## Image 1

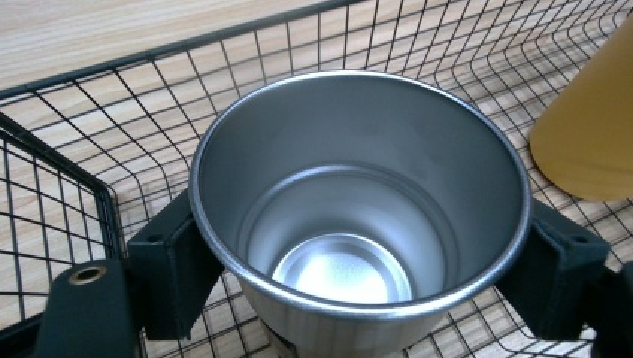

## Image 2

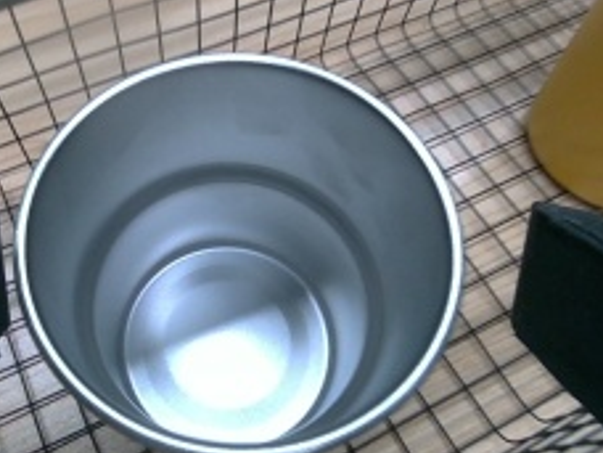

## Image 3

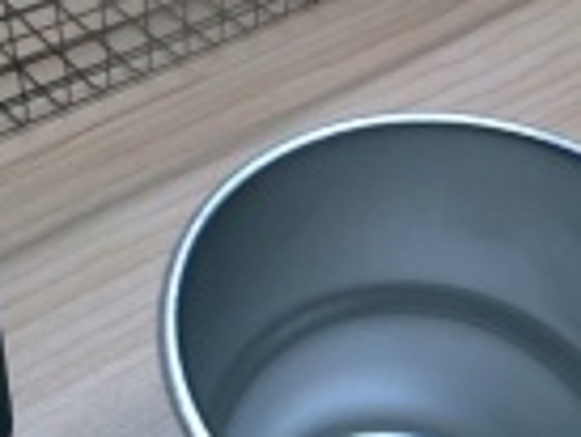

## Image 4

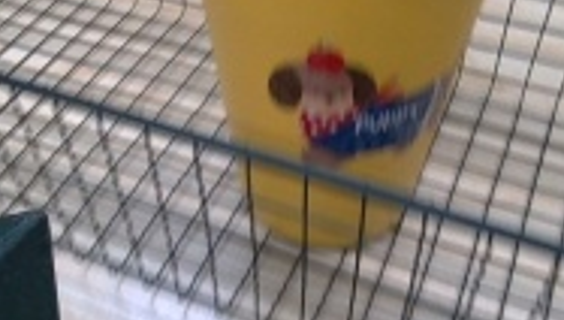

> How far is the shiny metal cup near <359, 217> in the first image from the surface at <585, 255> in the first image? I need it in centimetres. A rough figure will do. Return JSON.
{"value_cm": 7}
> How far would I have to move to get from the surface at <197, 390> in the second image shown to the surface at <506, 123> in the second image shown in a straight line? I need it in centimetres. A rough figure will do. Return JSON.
{"value_cm": 15}
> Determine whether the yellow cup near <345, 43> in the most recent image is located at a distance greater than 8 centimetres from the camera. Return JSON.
{"value": true}
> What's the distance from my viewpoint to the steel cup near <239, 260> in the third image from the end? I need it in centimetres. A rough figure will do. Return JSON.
{"value_cm": 18}
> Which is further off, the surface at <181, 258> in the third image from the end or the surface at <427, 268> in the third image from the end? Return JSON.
{"value": "surface at <181, 258> in the third image from the end"}
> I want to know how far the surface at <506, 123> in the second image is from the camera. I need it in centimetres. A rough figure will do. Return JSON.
{"value_cm": 23}
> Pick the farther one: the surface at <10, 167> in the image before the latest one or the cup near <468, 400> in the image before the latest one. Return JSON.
{"value": "surface at <10, 167> in the image before the latest one"}
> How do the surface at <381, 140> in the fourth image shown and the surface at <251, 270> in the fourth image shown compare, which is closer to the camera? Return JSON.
{"value": "surface at <381, 140> in the fourth image shown"}
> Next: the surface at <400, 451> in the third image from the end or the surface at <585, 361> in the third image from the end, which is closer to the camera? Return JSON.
{"value": "surface at <585, 361> in the third image from the end"}
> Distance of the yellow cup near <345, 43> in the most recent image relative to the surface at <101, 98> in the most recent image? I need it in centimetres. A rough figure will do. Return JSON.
{"value_cm": 15}
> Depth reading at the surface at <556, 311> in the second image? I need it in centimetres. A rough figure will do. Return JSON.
{"value_cm": 9}
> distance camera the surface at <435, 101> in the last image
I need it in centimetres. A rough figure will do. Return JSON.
{"value_cm": 18}
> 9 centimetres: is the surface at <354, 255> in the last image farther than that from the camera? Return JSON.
{"value": true}
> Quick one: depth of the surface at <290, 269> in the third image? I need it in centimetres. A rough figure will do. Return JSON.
{"value_cm": 15}
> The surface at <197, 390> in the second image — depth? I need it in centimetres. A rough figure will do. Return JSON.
{"value_cm": 17}
